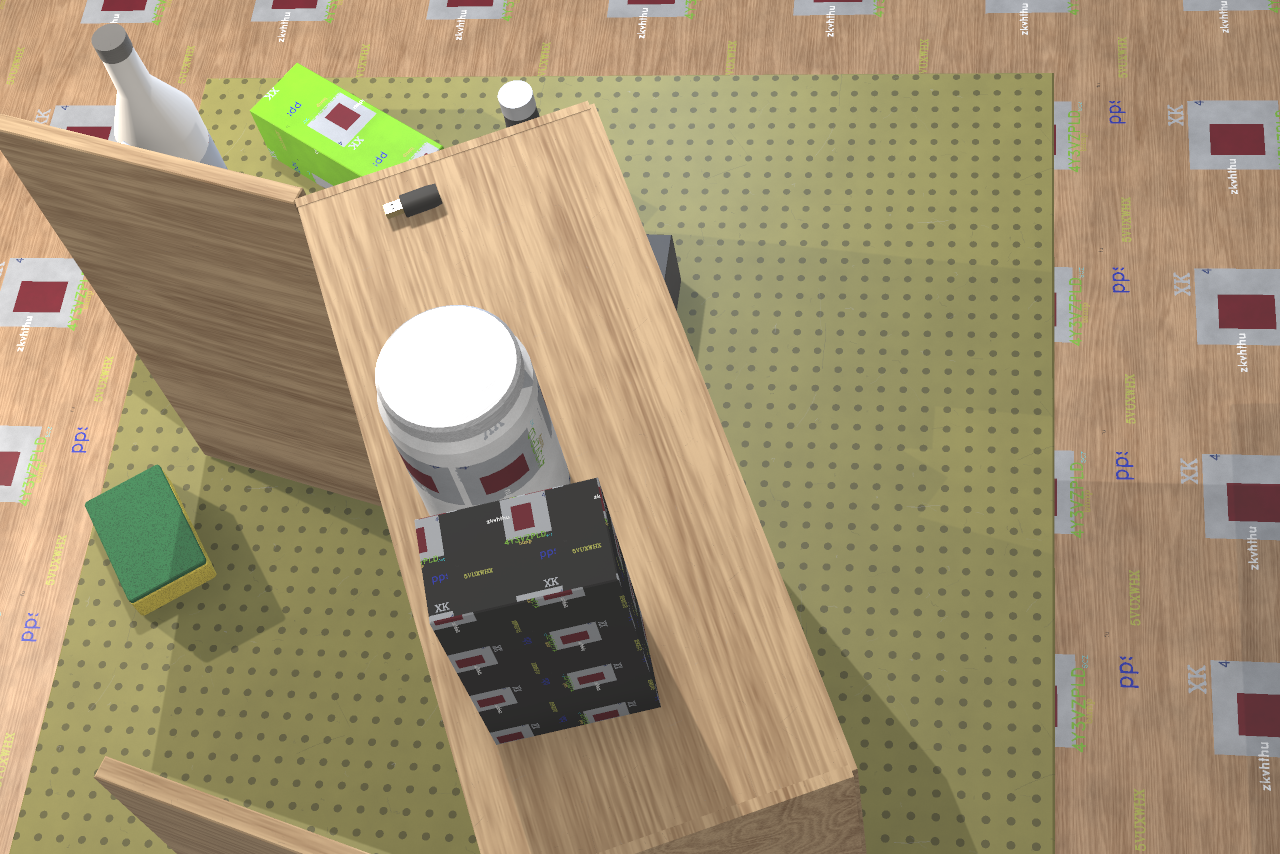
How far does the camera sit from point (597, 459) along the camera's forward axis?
1207 mm

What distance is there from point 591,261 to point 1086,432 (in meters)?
1.383

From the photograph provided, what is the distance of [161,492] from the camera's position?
1.771m

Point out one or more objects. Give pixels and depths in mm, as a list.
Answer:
- sponge (150,540): 1749 mm

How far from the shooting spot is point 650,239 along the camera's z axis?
178.6 cm

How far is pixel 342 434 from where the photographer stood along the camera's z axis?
1.657 metres

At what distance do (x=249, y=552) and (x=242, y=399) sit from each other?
0.167 meters

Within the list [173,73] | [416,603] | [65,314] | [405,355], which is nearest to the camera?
[405,355]

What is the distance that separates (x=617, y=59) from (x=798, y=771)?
1969 millimetres

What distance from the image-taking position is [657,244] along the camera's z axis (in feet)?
5.849

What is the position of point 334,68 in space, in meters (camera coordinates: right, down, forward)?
(-0.457, -0.536, 2.984)

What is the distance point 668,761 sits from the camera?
3.632ft

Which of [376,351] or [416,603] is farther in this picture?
[376,351]

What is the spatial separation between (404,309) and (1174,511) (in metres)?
1.437

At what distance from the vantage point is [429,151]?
1.869 metres

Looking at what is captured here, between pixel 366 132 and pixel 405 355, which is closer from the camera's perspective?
pixel 405 355

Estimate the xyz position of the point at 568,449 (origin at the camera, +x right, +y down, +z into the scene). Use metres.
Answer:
(-0.043, 0.014, 1.213)

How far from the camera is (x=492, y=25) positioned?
2984mm
